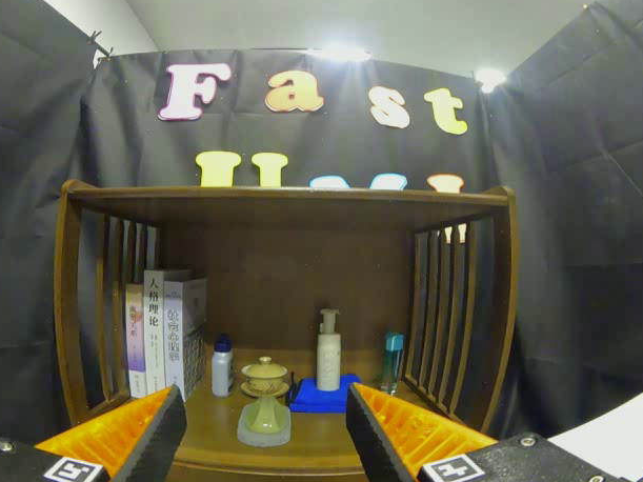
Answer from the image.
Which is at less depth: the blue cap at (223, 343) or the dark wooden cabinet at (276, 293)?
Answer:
Of the blue cap at (223, 343) and the dark wooden cabinet at (276, 293), nearest the camera position is the blue cap.
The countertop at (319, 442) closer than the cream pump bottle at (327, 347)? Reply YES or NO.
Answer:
YES
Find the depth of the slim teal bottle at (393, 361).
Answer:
Measured from the camera, the slim teal bottle at (393, 361) is 604 mm away.
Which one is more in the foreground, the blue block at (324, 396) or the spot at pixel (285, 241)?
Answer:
Looking at the blue block at (324, 396) and the spot at pixel (285, 241), what sits nearer the lens is the blue block at (324, 396).
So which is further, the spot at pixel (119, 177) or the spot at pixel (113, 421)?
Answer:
From the camera's viewpoint, the farther of the spot at pixel (119, 177) and the spot at pixel (113, 421) is the spot at pixel (119, 177).
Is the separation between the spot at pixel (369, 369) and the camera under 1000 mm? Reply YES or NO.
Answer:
YES
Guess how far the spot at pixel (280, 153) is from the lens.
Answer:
The camera sees the spot at pixel (280, 153) at a depth of 1215 mm.
